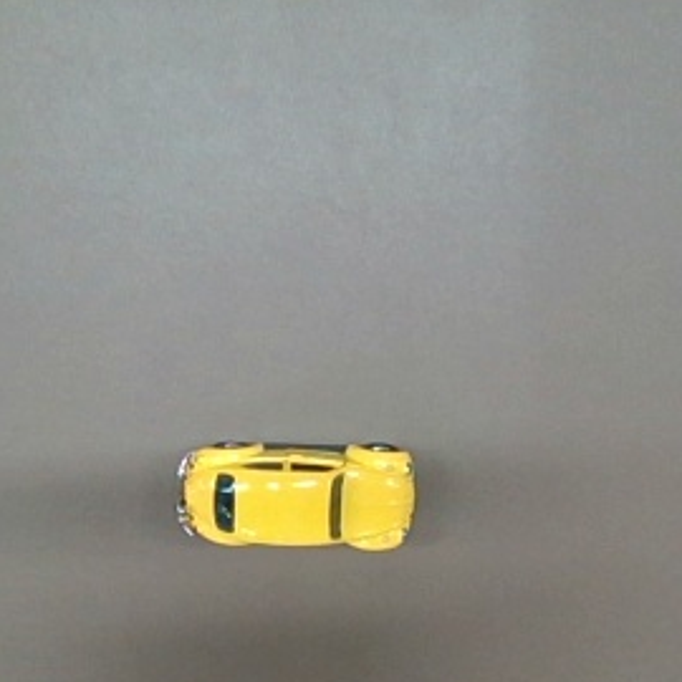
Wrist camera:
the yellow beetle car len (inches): 4.2
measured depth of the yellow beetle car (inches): 17.0
